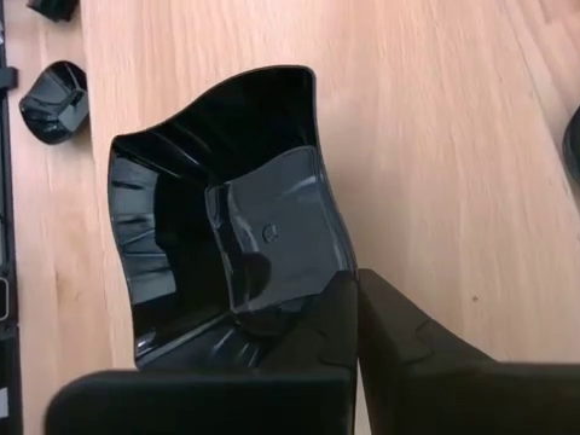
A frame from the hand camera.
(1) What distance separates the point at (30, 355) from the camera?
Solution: I'd estimate 0.407 meters.
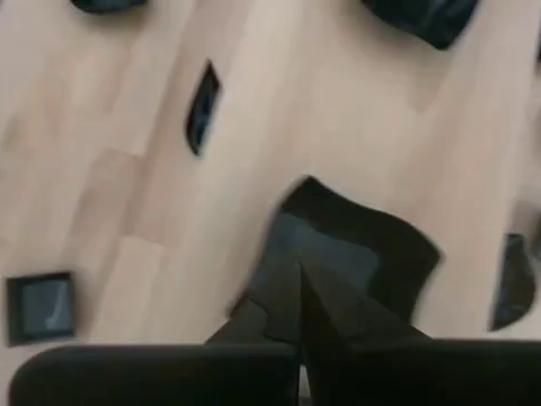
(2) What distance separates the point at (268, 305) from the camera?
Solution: I'd estimate 0.070 meters.
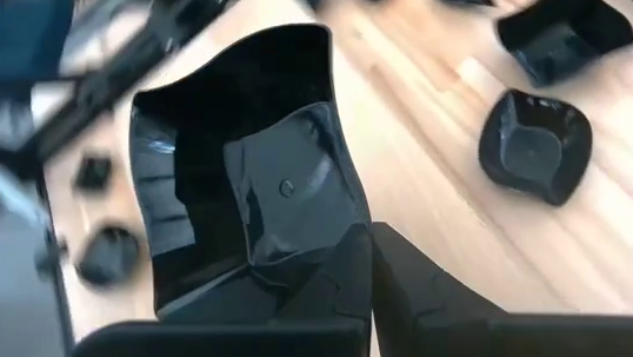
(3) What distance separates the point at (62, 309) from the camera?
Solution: I'd estimate 0.523 meters.
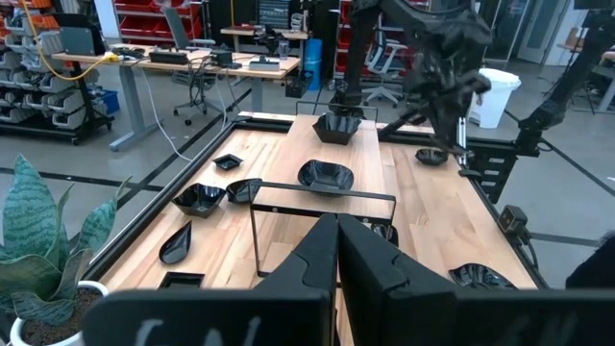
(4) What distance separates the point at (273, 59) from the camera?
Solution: I'd estimate 2.408 meters.
